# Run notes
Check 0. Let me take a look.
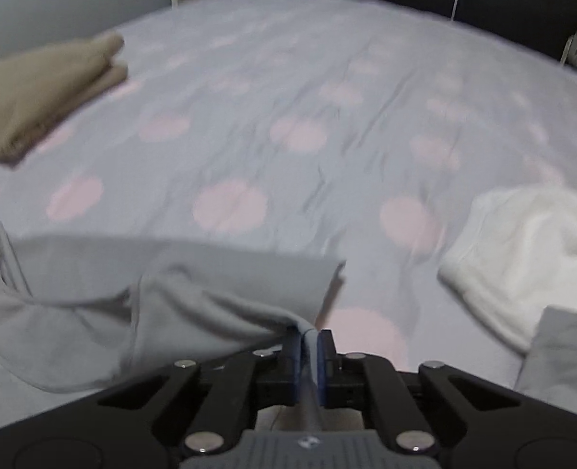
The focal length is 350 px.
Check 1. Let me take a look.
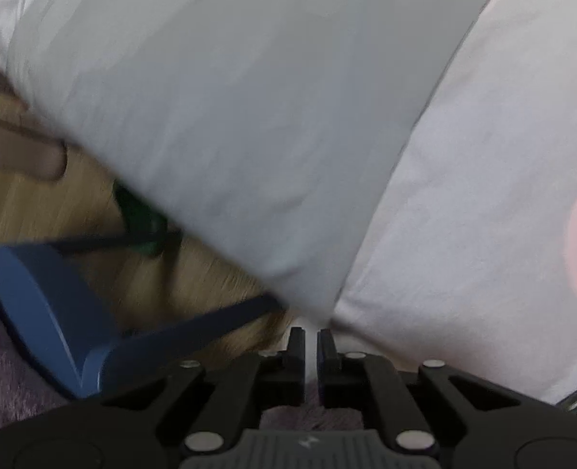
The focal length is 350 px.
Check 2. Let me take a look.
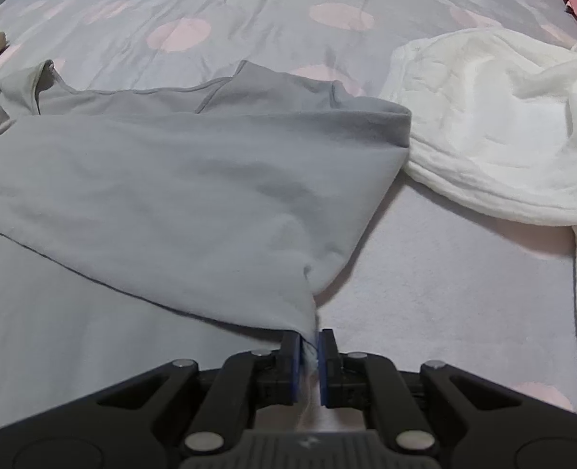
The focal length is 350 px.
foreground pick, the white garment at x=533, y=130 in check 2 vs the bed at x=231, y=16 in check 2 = The white garment.
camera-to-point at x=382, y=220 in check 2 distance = 20.4 centimetres.
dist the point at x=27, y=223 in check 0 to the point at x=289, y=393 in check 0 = 37.7 centimetres.
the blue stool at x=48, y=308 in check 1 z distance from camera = 23.5 centimetres.
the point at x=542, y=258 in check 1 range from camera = 13.3 centimetres.
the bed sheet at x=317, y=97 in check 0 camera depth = 51.3 centimetres.
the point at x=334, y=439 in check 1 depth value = 5.4 centimetres.
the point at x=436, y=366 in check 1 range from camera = 8.3 centimetres.
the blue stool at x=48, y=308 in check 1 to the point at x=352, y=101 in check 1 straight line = 26.6 centimetres.
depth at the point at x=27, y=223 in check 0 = 31.8 centimetres.
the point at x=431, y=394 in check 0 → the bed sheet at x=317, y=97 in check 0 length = 50.5 centimetres.
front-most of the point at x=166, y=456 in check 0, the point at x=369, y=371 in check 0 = The point at x=166, y=456 in check 0.
